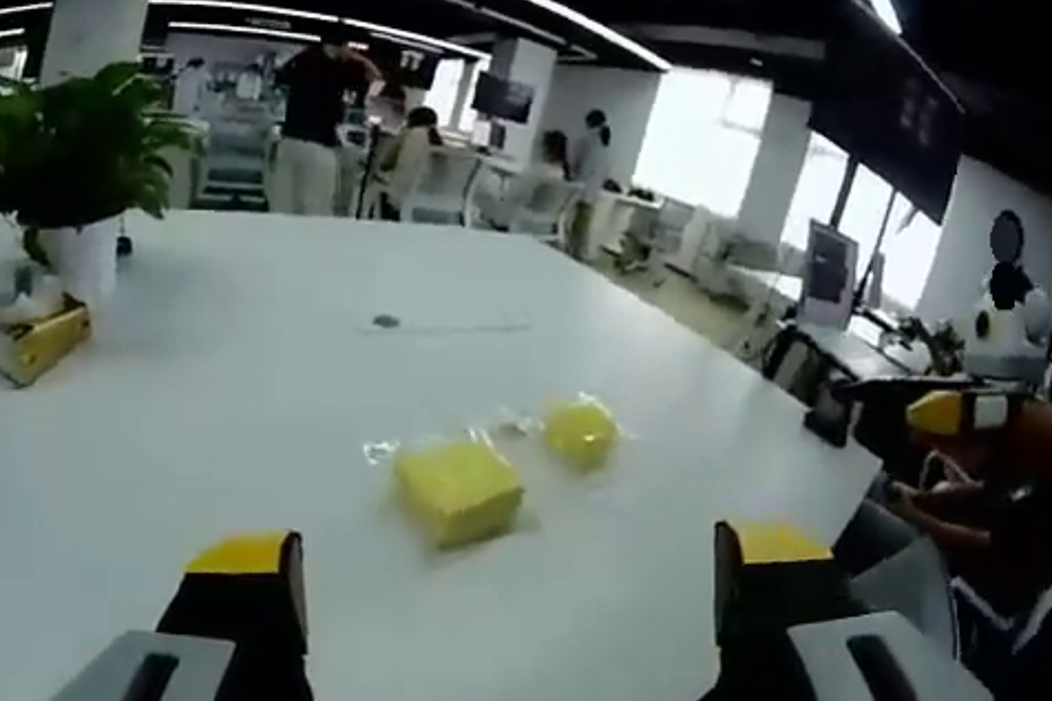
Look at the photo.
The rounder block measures 86 mm across.
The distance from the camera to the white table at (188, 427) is 354 mm.
